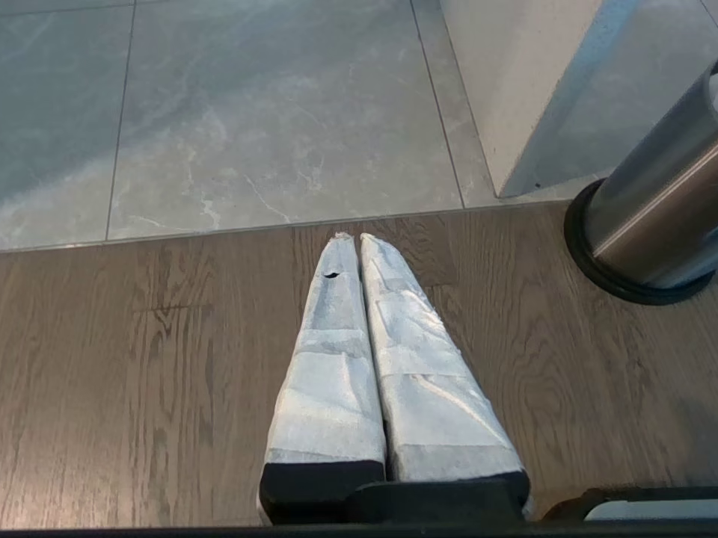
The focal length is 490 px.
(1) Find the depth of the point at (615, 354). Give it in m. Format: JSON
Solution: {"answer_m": 0.752}
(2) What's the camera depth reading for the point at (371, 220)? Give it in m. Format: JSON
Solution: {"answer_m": 0.827}
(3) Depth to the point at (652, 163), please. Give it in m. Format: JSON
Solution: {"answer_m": 0.643}
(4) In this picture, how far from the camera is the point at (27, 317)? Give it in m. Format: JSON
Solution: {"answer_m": 0.714}
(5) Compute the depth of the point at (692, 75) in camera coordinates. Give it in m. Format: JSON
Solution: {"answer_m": 1.010}
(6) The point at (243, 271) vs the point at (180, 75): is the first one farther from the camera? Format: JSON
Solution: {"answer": false}
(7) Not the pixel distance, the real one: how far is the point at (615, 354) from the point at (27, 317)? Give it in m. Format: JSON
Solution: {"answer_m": 0.895}
